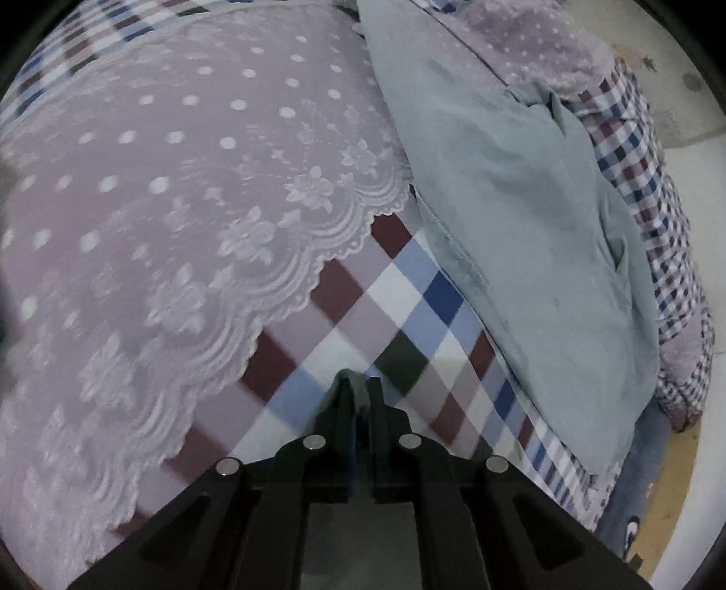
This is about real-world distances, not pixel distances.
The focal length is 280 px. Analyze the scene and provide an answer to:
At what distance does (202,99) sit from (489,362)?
23.8cm

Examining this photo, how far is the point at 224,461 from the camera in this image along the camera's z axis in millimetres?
69

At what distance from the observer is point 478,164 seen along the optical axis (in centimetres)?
17.3

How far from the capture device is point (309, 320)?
120 mm

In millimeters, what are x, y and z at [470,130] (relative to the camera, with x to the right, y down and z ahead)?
(88, -145, 171)

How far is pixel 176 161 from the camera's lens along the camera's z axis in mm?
95

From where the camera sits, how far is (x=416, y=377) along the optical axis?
0.140 m

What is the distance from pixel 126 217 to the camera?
8.2 centimetres

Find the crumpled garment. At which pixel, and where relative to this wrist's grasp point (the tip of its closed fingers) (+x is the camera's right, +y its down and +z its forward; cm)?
(522, 204), offset (14.1, -12.9, 6.5)

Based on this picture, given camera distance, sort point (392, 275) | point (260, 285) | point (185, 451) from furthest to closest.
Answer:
point (392, 275) → point (260, 285) → point (185, 451)

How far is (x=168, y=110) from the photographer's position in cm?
9.1

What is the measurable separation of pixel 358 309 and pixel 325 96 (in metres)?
0.135

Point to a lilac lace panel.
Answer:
(159, 204)

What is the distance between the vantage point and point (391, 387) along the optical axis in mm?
133

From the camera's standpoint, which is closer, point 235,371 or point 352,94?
point 235,371

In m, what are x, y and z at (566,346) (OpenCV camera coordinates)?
(0.207, 0.031, 0.219)

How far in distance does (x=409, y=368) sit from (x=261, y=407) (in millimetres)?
74

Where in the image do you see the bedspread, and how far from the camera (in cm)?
(386, 318), 13.7 cm

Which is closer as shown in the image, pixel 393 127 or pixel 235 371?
pixel 235 371

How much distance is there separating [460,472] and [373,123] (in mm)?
188
